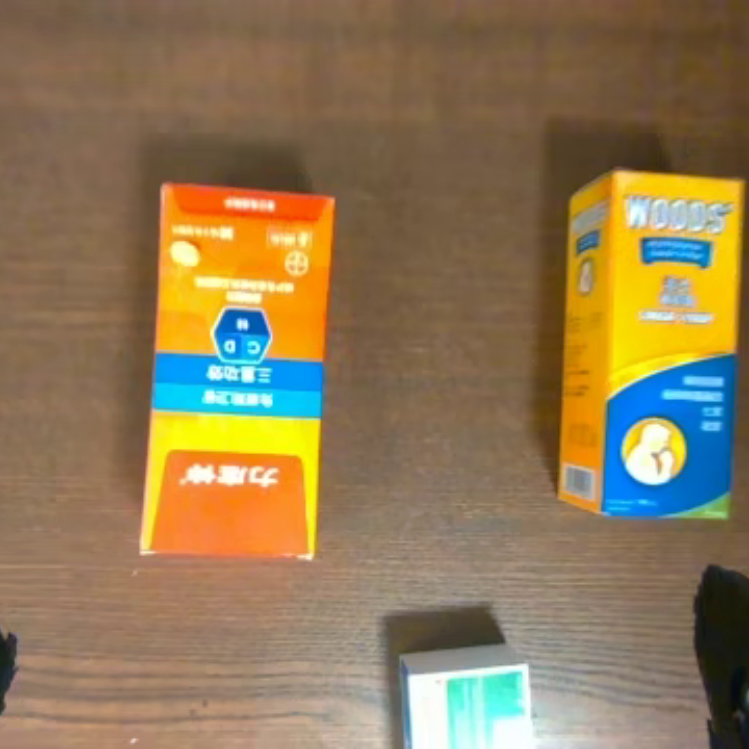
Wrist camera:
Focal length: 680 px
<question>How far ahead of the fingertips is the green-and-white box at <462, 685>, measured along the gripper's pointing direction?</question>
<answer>134 mm in the pointing direction.</answer>
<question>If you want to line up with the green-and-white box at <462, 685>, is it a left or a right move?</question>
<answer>Right.</answer>
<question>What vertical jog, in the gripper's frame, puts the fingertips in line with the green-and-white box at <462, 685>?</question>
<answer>I'd say 170 mm down.</answer>
